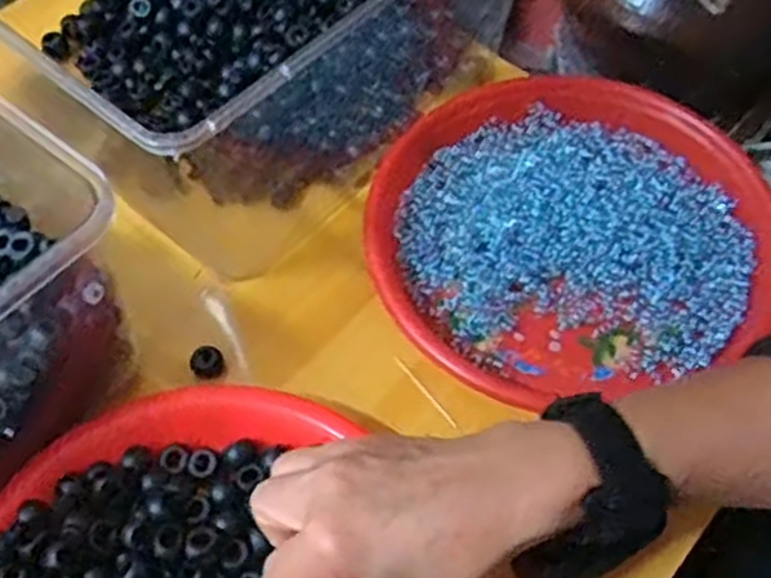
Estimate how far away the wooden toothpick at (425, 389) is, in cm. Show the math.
Opposite edges: (395, 357), (457, 428)
Real span ≈ 5.1 cm
Span in pixels = √((457 − 395)² + (428 − 357)²) = 94 px
Focal length ≈ 830 px
Distance from the camera = focal length × real span / span in pixels = 830 × 5.1 / 94 = 45.0 cm
